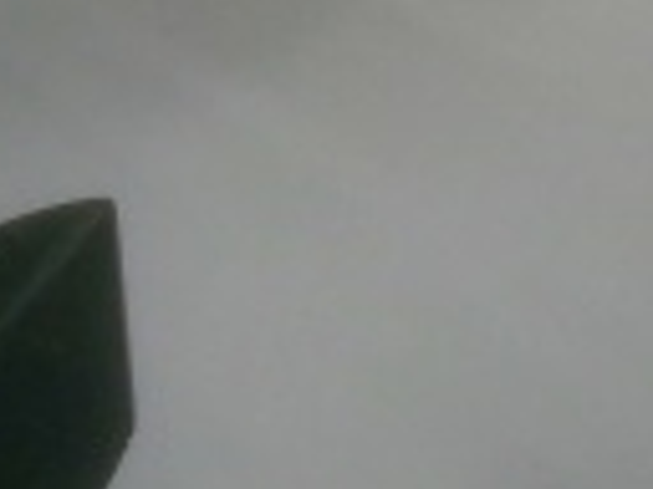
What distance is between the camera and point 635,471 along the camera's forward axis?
195 millimetres

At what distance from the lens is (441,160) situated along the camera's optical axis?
0.259m

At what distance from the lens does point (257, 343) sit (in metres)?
0.236

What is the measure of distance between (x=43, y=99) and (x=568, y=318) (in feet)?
0.537

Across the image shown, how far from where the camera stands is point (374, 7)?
305mm

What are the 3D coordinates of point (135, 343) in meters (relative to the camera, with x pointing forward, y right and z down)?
(0.244, -0.040, 0.021)

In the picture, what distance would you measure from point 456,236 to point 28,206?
0.359ft

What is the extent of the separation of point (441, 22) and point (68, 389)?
22.1cm

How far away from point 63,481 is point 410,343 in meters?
0.142

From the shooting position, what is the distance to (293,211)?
25.9 cm

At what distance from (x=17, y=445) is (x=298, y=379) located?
14.8 centimetres

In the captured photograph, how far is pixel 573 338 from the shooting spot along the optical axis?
0.711ft

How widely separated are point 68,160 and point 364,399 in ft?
0.374

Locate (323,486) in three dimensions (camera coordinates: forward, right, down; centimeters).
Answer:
(21.0, 0.0, 4.5)

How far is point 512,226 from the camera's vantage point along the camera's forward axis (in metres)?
0.240

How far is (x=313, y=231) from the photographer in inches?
9.98

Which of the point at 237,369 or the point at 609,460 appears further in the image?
the point at 237,369

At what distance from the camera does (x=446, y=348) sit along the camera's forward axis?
0.733ft

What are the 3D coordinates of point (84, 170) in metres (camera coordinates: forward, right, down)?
(0.287, -0.060, -0.019)
